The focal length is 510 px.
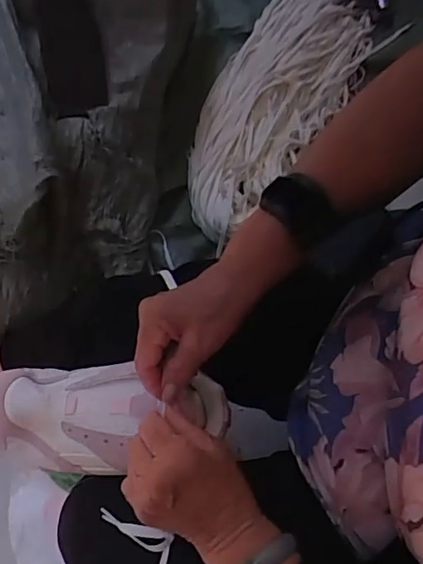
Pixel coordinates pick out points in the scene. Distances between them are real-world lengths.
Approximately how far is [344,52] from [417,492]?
0.918m

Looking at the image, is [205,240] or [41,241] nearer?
[41,241]

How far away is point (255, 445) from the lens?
2.488 feet

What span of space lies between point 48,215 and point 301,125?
500 millimetres

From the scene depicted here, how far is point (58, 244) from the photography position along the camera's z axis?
69.9 centimetres

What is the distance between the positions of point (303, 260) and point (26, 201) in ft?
1.440

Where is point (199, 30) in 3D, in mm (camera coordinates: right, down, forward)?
(-30, -455, 1020)

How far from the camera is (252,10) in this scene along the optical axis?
1.084 metres

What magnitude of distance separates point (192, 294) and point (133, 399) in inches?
4.81

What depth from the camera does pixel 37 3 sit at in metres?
0.782

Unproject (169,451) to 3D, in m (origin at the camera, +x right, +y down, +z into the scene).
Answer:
(-0.029, 0.118, 0.336)

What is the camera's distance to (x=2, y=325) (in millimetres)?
744

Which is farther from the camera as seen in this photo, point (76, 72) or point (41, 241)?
point (76, 72)

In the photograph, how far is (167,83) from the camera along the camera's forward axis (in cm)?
85.6

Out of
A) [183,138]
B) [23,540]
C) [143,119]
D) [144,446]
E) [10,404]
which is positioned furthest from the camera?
[183,138]

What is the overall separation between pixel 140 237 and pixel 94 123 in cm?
18.2

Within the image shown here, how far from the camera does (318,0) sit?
1.050 metres

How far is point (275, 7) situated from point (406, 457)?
3.186ft

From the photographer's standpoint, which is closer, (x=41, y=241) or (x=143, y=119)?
(x=41, y=241)

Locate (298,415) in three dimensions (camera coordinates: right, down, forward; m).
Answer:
(0.077, 0.123, 0.457)

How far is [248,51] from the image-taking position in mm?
1025

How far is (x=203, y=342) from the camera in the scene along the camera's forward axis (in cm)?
36.8

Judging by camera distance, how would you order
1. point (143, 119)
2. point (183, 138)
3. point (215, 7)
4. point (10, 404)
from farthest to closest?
point (215, 7)
point (183, 138)
point (143, 119)
point (10, 404)
